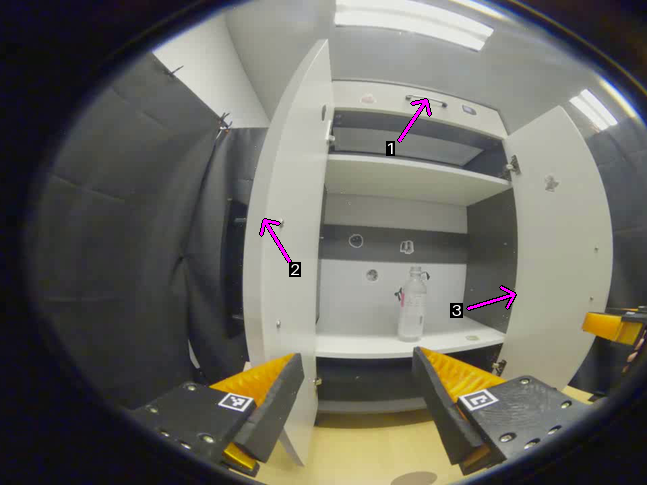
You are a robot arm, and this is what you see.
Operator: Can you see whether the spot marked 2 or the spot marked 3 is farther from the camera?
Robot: spot marked 3
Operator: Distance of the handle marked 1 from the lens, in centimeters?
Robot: 41.1
